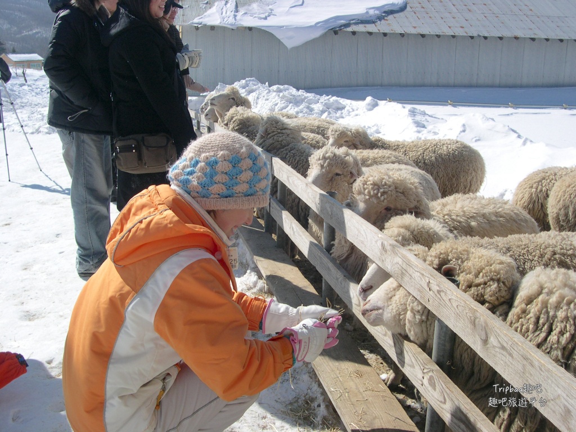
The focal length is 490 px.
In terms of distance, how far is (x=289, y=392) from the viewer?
2.79 metres

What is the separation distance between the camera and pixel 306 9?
2319 centimetres

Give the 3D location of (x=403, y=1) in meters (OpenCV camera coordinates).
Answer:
(5.56, -10.32, 23.56)

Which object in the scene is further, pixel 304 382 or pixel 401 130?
pixel 401 130

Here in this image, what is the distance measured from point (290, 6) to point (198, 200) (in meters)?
23.8

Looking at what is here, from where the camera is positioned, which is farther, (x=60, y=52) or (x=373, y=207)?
(x=373, y=207)

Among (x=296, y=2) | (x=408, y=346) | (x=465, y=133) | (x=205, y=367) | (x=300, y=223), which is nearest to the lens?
(x=205, y=367)

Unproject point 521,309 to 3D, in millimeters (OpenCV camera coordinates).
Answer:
(957, 381, 2006)

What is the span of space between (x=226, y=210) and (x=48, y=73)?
6.75ft

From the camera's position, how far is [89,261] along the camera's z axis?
3.54 meters

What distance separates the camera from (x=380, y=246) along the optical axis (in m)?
2.43

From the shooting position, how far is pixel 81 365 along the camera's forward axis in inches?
64.7

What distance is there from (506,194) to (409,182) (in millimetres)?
3180

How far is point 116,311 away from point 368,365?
1555 millimetres

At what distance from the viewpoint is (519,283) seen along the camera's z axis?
216cm

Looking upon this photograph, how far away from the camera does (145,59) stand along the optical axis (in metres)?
2.94

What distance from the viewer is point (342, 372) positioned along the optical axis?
8.46 feet

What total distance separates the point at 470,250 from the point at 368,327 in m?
0.68

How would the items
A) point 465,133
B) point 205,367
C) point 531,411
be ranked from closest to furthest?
point 205,367
point 531,411
point 465,133

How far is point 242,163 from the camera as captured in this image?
178cm

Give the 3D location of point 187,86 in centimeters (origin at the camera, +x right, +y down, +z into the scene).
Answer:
(-98, -126, 477)

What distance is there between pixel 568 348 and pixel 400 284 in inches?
28.1

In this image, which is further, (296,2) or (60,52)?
(296,2)
